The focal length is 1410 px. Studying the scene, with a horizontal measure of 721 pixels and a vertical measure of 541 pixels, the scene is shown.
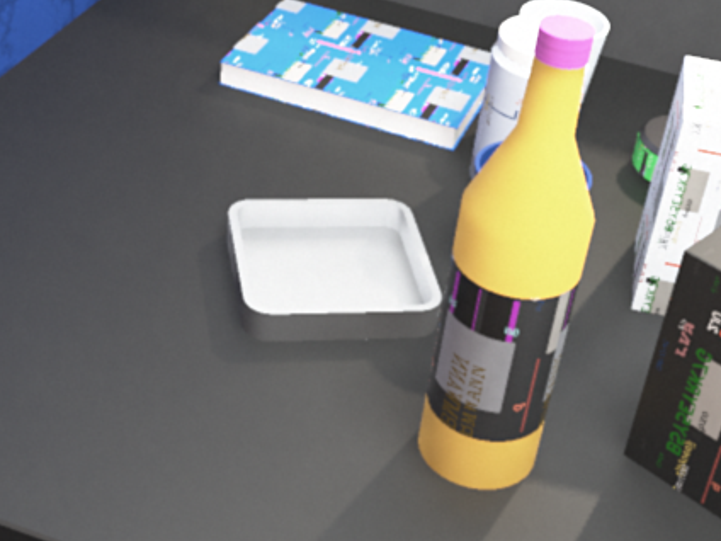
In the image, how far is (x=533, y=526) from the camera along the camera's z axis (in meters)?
0.863

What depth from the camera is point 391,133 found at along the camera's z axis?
48.13 inches

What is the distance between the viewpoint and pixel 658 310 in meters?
1.050

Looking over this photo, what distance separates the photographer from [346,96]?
4.004 feet

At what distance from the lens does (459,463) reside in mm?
876

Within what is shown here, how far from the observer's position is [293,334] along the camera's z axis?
97.7 cm

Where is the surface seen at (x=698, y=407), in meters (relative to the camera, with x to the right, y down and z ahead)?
(0.206, 0.084, 0.864)

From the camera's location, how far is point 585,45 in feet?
2.397

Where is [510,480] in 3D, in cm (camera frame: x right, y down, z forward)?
(9.4, 13.1, 88.6)

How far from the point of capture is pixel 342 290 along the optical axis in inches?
40.49

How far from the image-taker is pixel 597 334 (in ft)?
3.363
